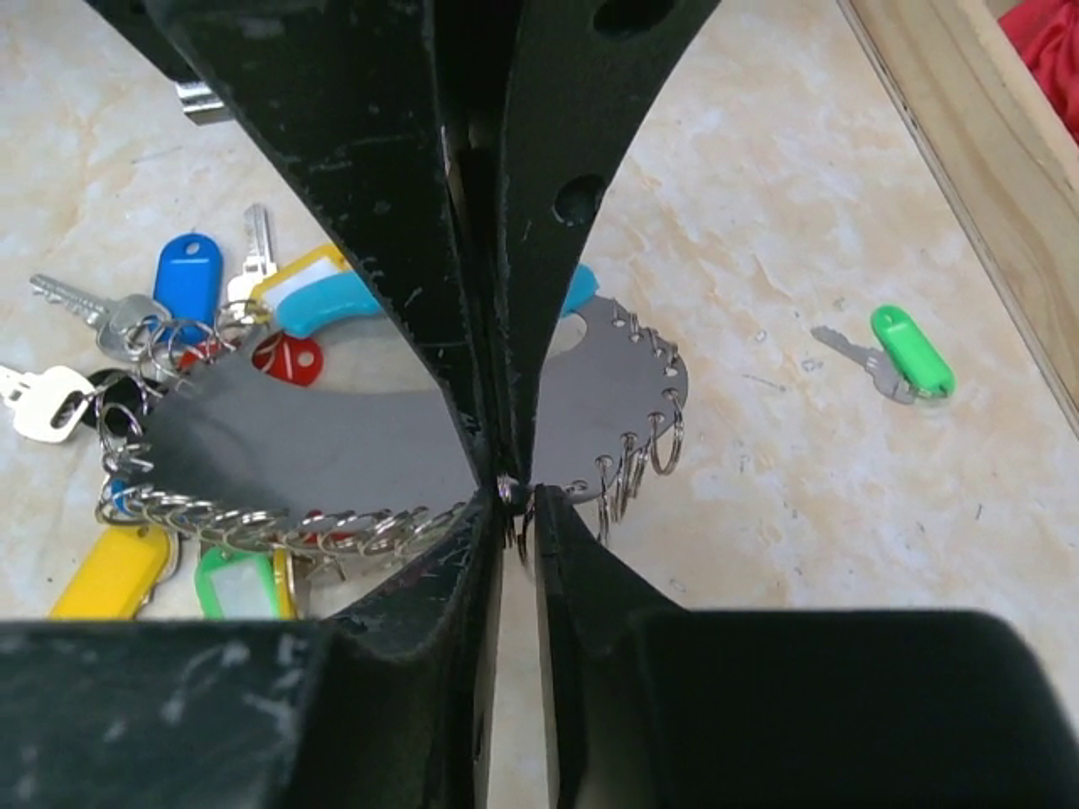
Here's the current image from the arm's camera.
### Which half, bottom or top, does the green-tagged key near (907, 346) occupy after the frame is given a three-quarter turn anticlockwise?
bottom

### For someone looking through this camera's viewfinder, is the silver key near (870, 361) on their right or left?
right

### Using screen coordinates where y increases downward, is the dy needed to move a cursor from the green tag near (233, 582) to the green-tagged key near (907, 346) positive or negative?
negative

### If the silver key near (870, 361) slid sideways at a constant speed, which way, left or right, would get it out of the photo later?
left

### To shift a zoomed-in viewing window from the green tag near (233, 582) over to the green-tagged key near (907, 346), would the window move left or right?
right

